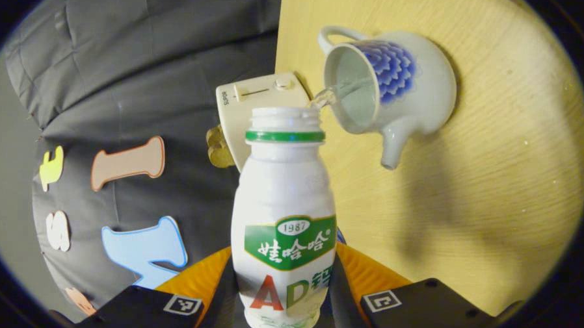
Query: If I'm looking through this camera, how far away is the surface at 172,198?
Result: 0.357 m
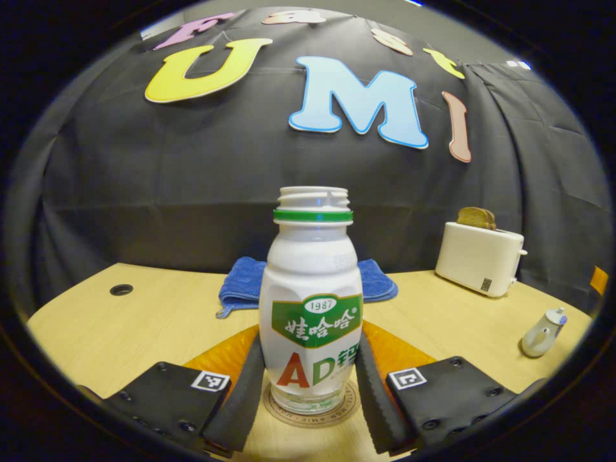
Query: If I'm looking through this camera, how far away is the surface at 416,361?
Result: 0.072 m
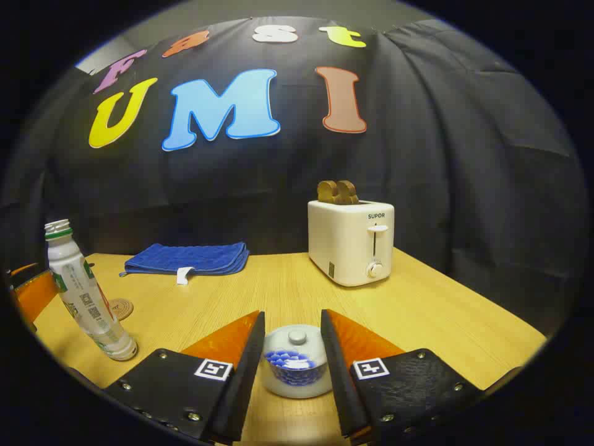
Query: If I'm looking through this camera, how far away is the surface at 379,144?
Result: 0.547 m
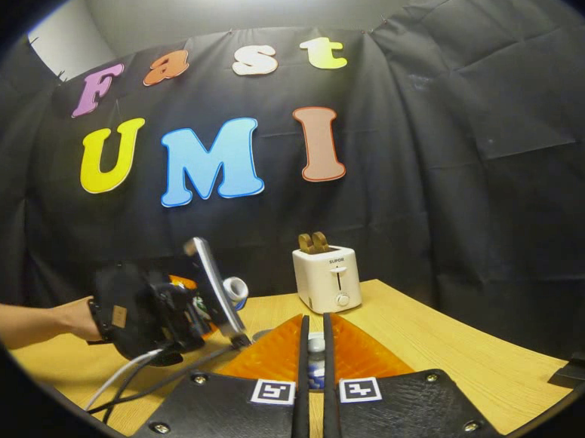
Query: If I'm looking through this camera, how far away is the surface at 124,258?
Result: 0.699 m
